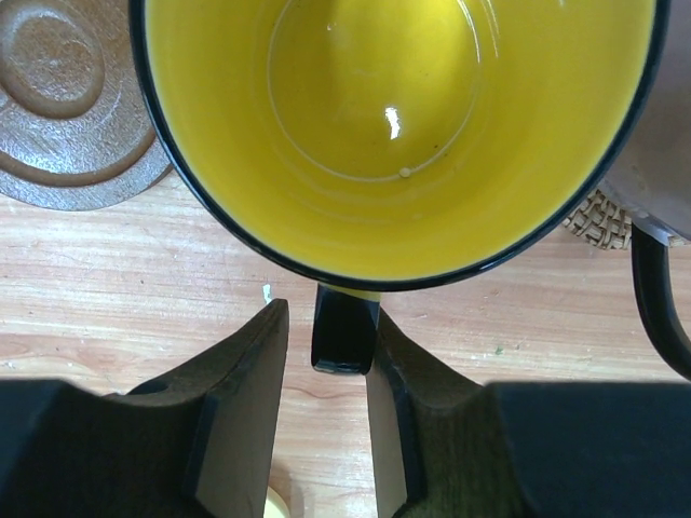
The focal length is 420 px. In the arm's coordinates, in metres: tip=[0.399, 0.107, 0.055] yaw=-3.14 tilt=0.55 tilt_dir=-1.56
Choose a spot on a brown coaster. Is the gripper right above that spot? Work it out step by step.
Brown coaster: pixel (80, 148)
Going straight down, the gripper lands at: (324, 311)
Error right in the picture ≈ -0.093 m
Error up in the picture ≈ 0.055 m
Picture right, in the arm's axes = (cos(yaw), sin(yaw)) = (cos(-3.14), sin(-3.14)) = (-1.000, -0.002)
Picture up, in the arm's axes = (-sin(yaw), cos(yaw)) = (0.002, -1.000)
Move = error right × picture right + error up × picture up = -0.093 × (-1.000, -0.002) + 0.055 × (0.002, -1.000) = (0.093, -0.055) m
Goal = tip + move = (0.399, 0.107) + (0.093, -0.055) = (0.492, 0.052) m
Length of the move = √(0.093² + (-0.055)²) = 0.108 m
Lined up (within 0.02 m)? 0.108 ≥ 0.02, so no
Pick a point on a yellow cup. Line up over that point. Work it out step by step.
Yellow cup: pixel (384, 145)
Going straight down, the gripper lands at: (324, 311)
Error right in the picture ≈ 0.021 m
Error up in the picture ≈ 0.057 m
Picture right, in the arm's axes = (cos(yaw), sin(yaw)) = (cos(-3.14), sin(-3.14)) = (-1.000, -0.002)
Picture up, in the arm's axes = (-sin(yaw), cos(yaw)) = (0.002, -1.000)
Move = error right × picture right + error up × picture up = 0.021 × (-1.000, -0.002) + 0.057 × (0.002, -1.000) = (-0.021, -0.057) m
Goal = tip + move = (0.399, 0.107) + (-0.021, -0.057) = (0.378, 0.050) m
Length of the move = √((-0.021)² + (-0.057)²) = 0.061 m
Lined up before moving (within 0.02 m)? 0.061 ≥ 0.02, so no
